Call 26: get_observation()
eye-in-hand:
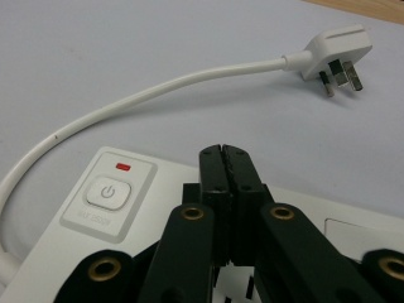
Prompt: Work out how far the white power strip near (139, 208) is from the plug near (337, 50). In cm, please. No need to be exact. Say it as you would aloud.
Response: fifteen centimetres

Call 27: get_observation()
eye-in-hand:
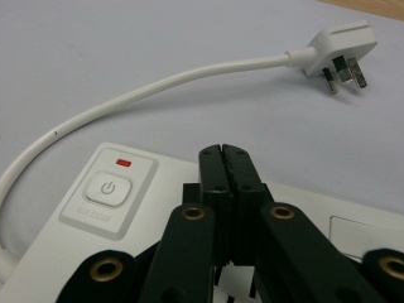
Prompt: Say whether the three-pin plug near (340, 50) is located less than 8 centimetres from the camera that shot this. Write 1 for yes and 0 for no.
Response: 0

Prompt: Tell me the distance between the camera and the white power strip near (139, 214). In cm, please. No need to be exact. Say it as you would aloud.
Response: eleven centimetres

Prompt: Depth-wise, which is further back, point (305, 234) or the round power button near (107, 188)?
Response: the round power button near (107, 188)

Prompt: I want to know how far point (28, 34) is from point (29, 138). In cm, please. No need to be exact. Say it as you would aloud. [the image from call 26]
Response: thirteen centimetres

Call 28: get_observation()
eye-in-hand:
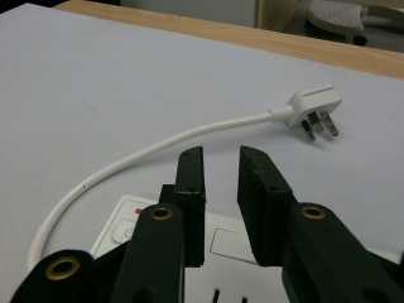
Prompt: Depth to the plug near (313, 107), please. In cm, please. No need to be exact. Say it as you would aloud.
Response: twenty centimetres

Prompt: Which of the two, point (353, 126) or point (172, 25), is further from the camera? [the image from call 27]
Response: point (172, 25)

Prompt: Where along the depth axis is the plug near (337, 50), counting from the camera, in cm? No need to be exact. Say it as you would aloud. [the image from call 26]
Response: sixteen centimetres

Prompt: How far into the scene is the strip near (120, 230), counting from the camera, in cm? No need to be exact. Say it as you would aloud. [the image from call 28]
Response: fifteen centimetres

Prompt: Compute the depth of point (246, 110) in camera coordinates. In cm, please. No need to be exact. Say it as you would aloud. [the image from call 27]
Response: seventeen centimetres

